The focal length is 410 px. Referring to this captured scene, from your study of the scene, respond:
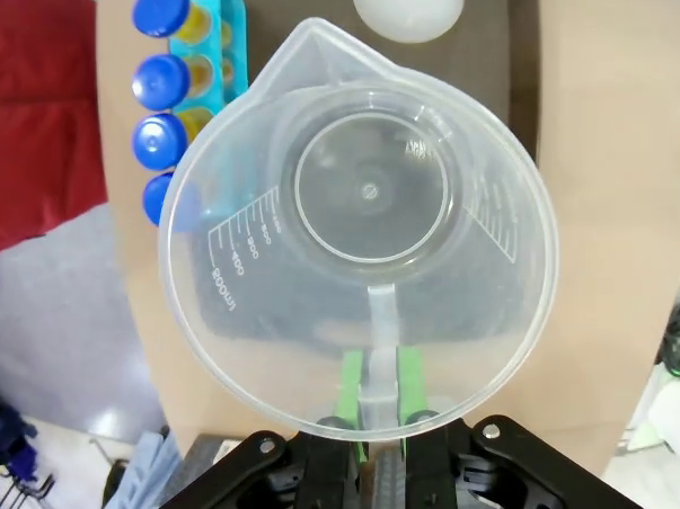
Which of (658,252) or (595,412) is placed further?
(595,412)

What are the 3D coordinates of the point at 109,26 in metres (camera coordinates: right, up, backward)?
(-0.212, 0.211, -0.294)

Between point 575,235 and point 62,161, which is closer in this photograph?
point 575,235

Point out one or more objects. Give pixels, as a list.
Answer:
- jug (368,215)

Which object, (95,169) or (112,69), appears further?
(95,169)

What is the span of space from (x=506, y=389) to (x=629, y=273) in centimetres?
18.1

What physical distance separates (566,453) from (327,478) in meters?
0.503

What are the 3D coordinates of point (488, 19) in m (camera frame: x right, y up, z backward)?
(0.117, 0.188, -0.274)

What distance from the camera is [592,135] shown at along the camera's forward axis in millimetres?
302

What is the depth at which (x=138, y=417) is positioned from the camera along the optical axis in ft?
5.604

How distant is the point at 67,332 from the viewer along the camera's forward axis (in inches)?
61.74

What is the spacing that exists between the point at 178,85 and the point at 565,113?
11.73 inches

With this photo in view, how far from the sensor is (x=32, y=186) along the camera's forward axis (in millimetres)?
348

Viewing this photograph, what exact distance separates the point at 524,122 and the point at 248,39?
8.98 inches

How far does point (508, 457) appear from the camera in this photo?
85mm

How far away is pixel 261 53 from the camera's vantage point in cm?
29.7

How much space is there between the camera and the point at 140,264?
0.376m

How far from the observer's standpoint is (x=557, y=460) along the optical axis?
0.261 ft
